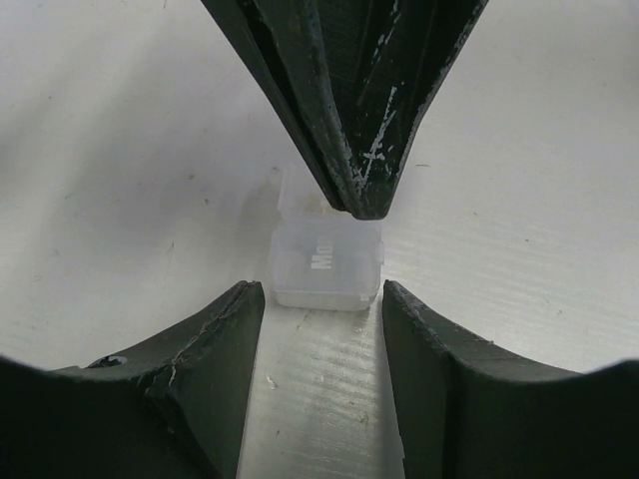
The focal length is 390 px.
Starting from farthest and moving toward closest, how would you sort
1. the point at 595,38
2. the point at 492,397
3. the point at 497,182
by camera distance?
the point at 595,38 → the point at 497,182 → the point at 492,397

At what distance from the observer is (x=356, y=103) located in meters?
0.089

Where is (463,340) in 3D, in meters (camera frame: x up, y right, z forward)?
(-0.022, 0.033, 0.089)

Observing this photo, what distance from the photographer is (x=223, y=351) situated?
3.77 inches

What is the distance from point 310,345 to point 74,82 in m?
0.197

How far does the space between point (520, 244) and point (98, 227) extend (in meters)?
0.184

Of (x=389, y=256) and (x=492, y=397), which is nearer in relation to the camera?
(x=492, y=397)

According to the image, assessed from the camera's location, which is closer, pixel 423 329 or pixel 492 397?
pixel 492 397

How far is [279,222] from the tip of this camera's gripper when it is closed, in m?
0.040

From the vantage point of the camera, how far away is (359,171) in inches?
3.83

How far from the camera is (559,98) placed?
20.8 cm

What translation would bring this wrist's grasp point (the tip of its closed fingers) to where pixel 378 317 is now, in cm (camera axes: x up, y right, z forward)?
(-1.1, 2.3, 0.3)

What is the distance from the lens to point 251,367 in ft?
0.435

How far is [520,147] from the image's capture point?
192 millimetres

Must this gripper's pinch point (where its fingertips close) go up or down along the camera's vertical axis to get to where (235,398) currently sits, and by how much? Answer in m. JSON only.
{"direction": "down", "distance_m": 0.026}

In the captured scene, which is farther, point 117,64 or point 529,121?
point 117,64

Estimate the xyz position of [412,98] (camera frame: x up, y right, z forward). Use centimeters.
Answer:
(3.7, 2.4, 9.9)

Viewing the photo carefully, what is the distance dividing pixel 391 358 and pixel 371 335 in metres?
0.024

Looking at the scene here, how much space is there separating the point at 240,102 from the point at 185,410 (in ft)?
0.569

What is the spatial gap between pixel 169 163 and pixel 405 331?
0.466 feet

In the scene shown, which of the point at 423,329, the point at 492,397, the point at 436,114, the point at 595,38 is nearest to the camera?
the point at 492,397

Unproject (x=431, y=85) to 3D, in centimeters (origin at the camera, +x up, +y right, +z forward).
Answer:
(4.0, 2.8, 9.8)

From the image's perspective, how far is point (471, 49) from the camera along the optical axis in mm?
227

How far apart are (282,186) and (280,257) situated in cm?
5.0

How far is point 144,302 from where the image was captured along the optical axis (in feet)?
0.510

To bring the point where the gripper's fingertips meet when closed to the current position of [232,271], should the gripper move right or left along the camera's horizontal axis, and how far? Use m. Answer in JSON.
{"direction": "left", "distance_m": 0.036}

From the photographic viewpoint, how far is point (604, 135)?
196mm
